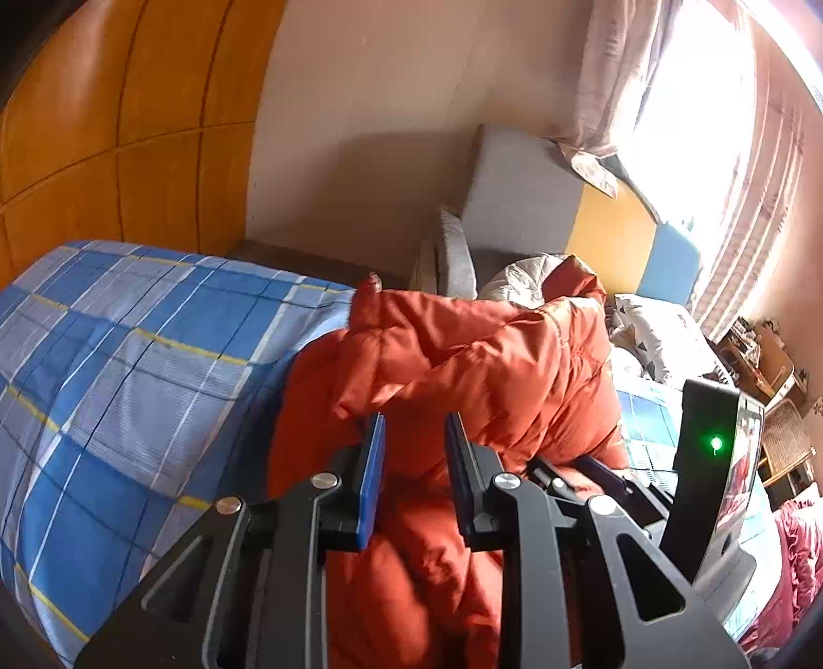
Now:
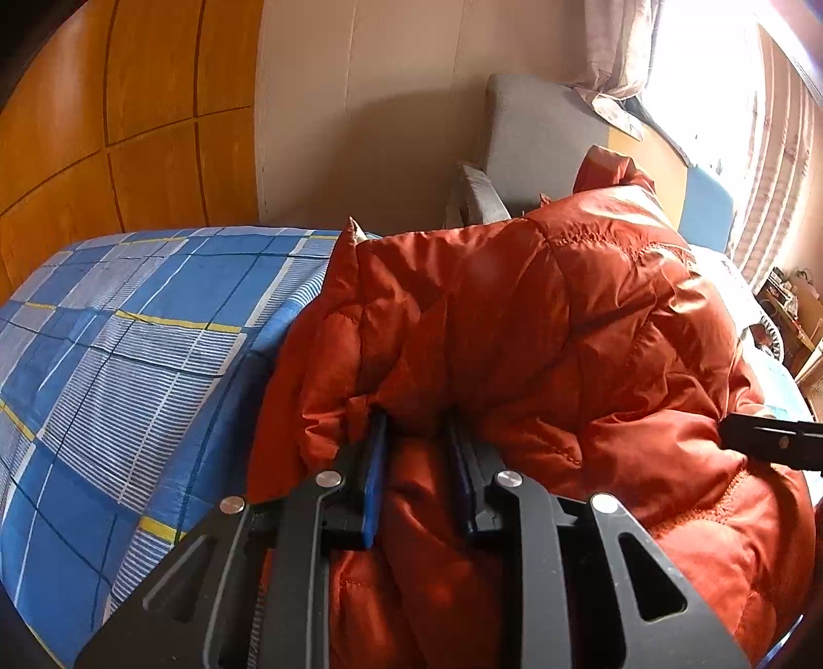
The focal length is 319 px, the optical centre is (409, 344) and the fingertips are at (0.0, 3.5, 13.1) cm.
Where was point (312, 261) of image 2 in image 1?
[301, 309]
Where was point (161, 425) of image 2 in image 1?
[186, 433]
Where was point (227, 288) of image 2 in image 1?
[233, 324]
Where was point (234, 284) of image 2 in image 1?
[239, 322]
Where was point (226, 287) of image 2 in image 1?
[232, 323]
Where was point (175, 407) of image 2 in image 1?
[196, 421]
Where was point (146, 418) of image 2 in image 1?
[172, 426]
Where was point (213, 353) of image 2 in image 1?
[225, 380]
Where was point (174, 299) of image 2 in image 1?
[189, 327]
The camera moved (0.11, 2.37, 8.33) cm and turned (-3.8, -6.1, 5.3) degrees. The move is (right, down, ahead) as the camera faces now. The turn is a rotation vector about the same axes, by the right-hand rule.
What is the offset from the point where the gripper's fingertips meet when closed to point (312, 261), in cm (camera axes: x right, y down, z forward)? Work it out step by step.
Match in image 1: (301, 309)
Lens distortion: too large to triangulate
Depth ≈ 29.0 cm
Right of the camera ≈ -9.4 cm
Down from the camera ≈ -8.1 cm
Offset = (right, down, depth) - fingertips = (-9.4, -8.1, 29.0) - (0.0, 3.5, 13.1) = (-9.4, -11.6, 15.9) cm
Would the fingertips close on that exact spot? no
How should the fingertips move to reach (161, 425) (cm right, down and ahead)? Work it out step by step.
Match in image 1: (186, 433)
Lens distortion: too large to triangulate
Depth ≈ 15.3 cm
Right of the camera ≈ -15.9 cm
Down from the camera ≈ 5.2 cm
Offset = (right, down, depth) - fingertips = (-15.9, 5.2, 15.3) - (0.0, 3.5, 13.1) = (-15.9, 1.7, 2.2) cm
Would the fingertips close on that exact spot? no
